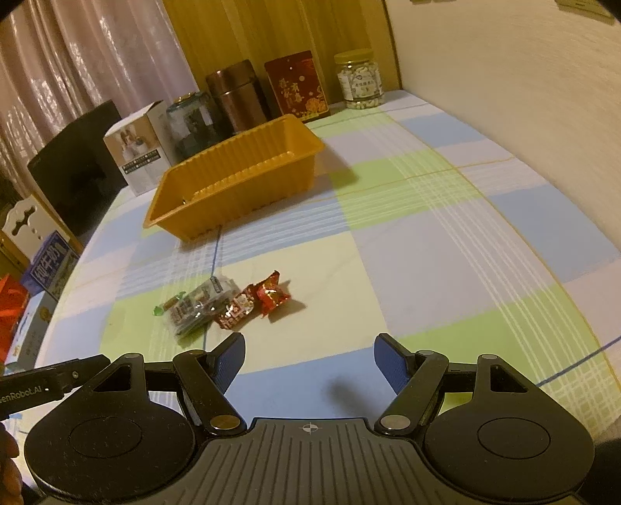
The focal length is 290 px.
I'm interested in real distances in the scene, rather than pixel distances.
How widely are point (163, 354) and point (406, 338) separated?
24.8cm

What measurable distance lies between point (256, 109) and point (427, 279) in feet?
1.782

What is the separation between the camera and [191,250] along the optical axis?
0.398 m

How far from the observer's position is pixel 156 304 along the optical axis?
1.112ft

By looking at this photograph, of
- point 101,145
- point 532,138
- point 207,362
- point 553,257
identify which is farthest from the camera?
point 101,145

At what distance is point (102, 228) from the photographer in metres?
0.578

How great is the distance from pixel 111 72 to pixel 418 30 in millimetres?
1585

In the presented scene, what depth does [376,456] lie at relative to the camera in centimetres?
4.7

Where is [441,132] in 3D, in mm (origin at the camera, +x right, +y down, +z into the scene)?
(237, -245, 442)

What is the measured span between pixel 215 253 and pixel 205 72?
0.516 metres

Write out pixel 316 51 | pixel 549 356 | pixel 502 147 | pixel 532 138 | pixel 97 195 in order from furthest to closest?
pixel 97 195 > pixel 316 51 > pixel 502 147 > pixel 532 138 > pixel 549 356

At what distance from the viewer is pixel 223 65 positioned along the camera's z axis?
1.837 ft

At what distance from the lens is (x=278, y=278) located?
0.956 ft

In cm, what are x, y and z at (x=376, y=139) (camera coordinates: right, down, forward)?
(12.0, -23.1, 47.4)

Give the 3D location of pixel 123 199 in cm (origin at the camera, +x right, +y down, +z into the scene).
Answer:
(-50.7, -19.0, 65.8)

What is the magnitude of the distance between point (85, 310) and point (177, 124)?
0.443 metres

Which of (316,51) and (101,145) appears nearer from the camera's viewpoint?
(316,51)

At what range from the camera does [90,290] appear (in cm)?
41.0

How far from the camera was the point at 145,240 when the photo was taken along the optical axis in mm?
463

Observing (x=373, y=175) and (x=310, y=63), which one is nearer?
(x=373, y=175)

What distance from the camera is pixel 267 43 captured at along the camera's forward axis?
540mm

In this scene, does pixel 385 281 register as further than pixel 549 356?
Yes

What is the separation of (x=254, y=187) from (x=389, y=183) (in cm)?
18.3
